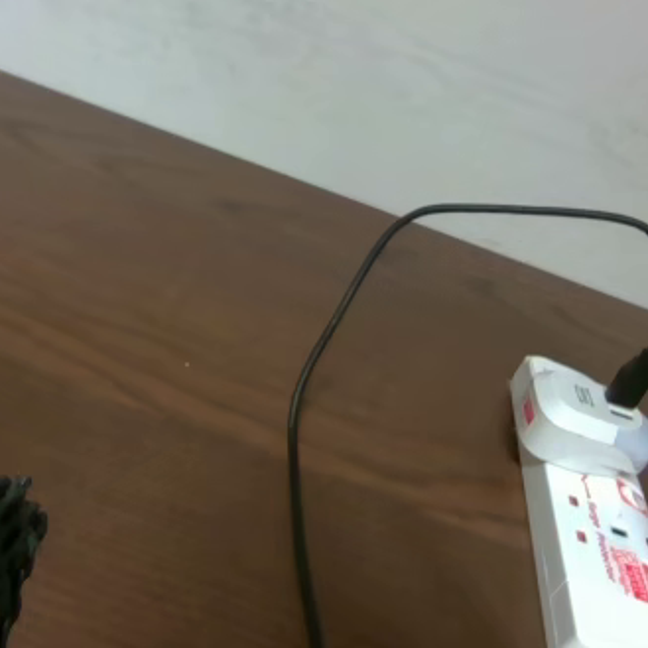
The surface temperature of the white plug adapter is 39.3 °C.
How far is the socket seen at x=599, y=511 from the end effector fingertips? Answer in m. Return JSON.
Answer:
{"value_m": 0.272}
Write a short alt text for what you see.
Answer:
Black cable and white power strip on a brown wood-grain surface
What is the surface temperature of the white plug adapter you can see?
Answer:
The white plug adapter's surface temperature is 39.3 °C.
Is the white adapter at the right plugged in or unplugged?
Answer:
Plugged in
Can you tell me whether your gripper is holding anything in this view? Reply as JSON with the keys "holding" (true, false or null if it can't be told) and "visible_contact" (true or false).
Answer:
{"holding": null, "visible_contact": false}
